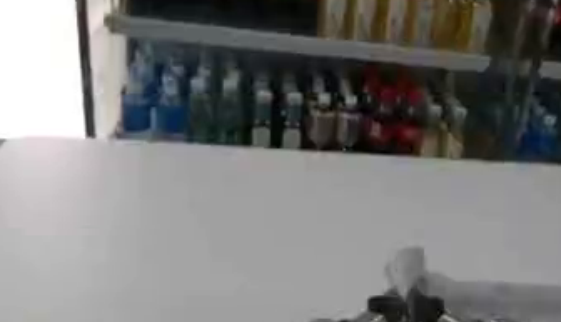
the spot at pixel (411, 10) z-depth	126.8 cm
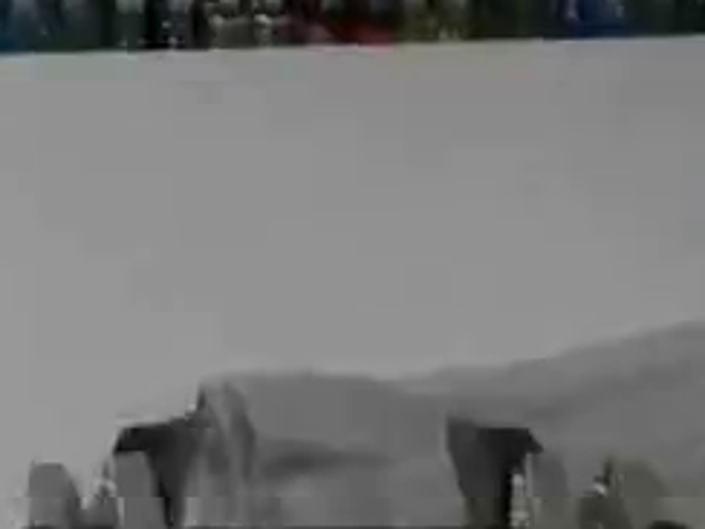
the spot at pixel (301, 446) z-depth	33.3 cm
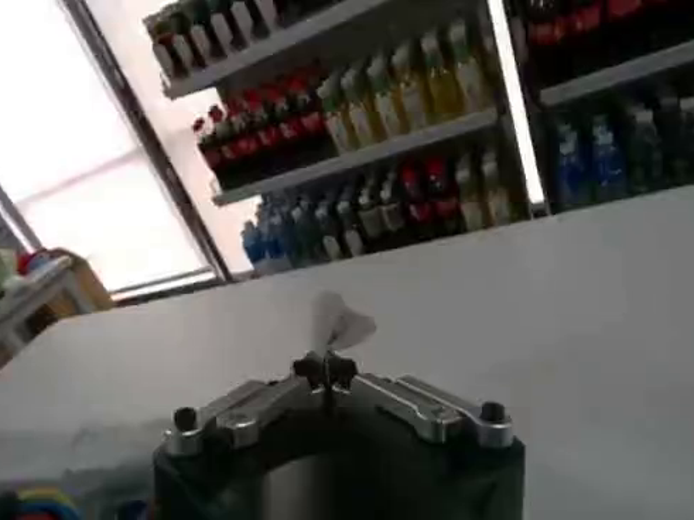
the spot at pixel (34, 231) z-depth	277.4 cm
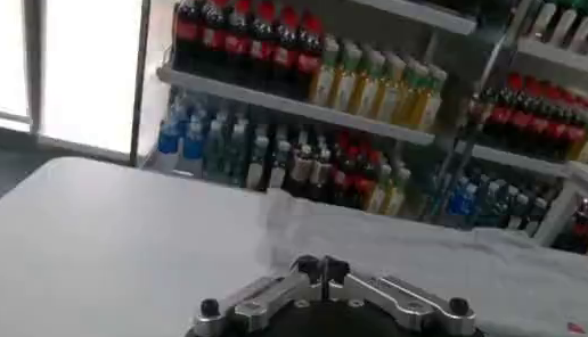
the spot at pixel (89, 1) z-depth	158.6 cm
